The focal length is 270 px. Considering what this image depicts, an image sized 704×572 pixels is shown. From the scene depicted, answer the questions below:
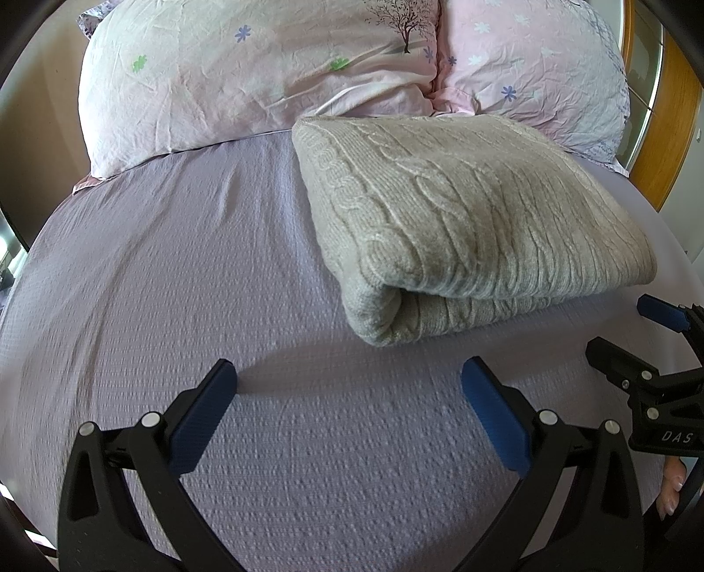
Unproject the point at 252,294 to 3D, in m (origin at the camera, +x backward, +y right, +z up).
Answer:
(-0.135, -0.049, -0.003)

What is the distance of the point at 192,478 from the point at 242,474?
0.080 ft

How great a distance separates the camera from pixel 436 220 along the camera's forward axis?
84 mm

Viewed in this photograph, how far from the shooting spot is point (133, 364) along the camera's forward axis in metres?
0.104

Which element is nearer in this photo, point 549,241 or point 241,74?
point 549,241

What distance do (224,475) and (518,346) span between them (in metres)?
0.149

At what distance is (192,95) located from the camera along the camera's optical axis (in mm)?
211

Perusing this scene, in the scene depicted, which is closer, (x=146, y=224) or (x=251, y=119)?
(x=146, y=224)

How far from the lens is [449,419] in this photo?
0.318ft

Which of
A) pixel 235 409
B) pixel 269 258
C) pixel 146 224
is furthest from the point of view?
pixel 146 224

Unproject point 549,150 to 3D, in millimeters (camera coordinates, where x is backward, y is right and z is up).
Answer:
(-166, 178, 122)

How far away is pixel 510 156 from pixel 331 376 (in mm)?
149

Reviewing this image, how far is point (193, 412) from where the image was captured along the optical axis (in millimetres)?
70

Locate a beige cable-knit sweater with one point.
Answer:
(475,229)

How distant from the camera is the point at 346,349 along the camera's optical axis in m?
0.117

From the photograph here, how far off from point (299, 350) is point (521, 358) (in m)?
0.110

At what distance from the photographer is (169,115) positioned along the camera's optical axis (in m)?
0.219

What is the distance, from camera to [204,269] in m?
0.145
